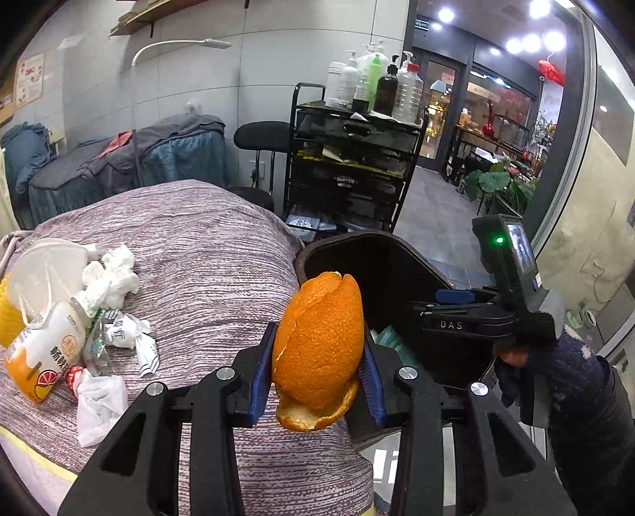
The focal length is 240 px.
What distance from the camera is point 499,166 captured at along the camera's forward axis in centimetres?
151.6

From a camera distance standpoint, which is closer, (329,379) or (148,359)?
(329,379)

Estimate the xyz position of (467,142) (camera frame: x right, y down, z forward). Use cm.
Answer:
(239.8, -199.5, 302.9)

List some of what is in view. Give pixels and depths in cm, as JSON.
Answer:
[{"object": "bed", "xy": [206, 254], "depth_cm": 22.9}, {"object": "black drawer cart", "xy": [353, 158], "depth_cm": 60.7}]

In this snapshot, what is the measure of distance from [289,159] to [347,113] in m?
0.214

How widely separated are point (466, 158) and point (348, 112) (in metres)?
3.736

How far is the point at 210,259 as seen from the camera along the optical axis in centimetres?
22.5

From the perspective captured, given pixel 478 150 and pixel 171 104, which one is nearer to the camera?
pixel 171 104

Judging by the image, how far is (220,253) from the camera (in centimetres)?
23.4

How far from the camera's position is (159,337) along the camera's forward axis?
0.184 meters

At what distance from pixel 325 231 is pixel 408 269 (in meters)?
0.380

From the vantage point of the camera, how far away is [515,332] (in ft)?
0.454

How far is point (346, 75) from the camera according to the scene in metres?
0.560

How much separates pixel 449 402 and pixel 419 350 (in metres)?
0.400

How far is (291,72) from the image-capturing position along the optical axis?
837mm

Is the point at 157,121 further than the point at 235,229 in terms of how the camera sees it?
Yes

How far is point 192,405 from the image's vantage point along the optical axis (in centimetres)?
6.2

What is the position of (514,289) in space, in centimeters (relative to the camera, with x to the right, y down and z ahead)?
(15.0, 1.8, 14.2)
